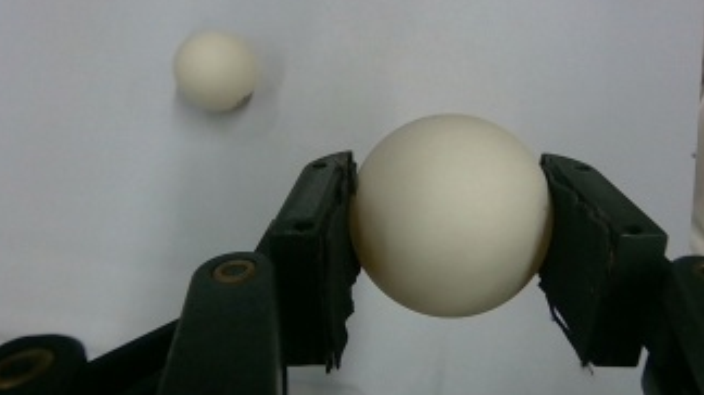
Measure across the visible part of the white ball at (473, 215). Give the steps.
Actual size ≈ 3.4 cm
Edges: (350, 215), (550, 215)
Size in the image = 550 − 350 = 200 px
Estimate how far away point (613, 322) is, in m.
0.07
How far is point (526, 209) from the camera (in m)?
0.08
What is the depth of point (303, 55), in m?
0.26
